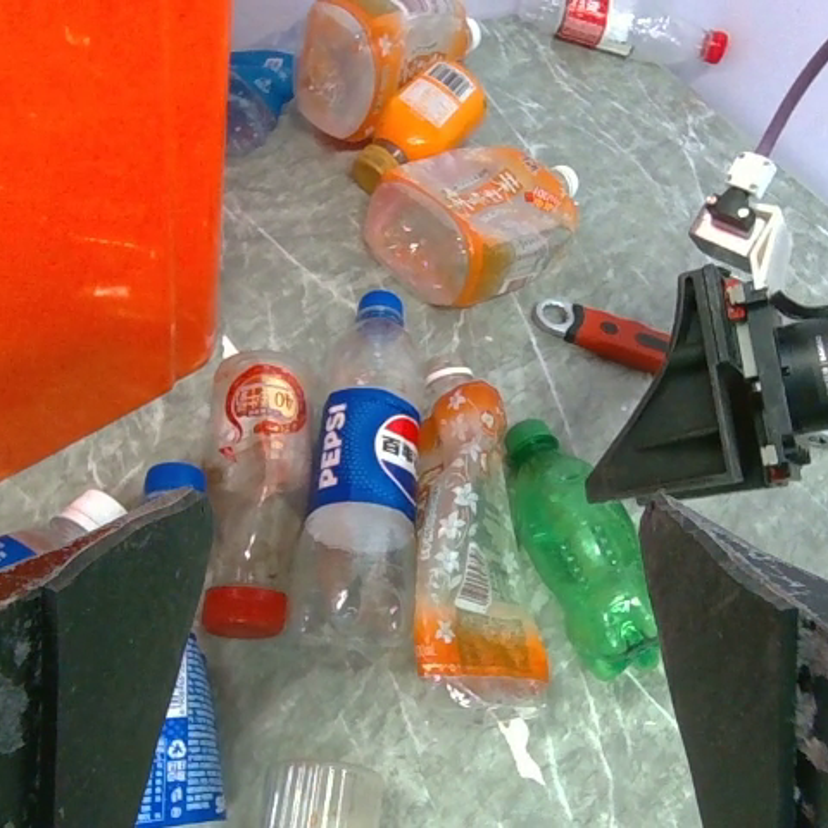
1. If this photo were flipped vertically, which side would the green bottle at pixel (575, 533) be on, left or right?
right
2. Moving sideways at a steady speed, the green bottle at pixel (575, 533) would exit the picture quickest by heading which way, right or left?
right
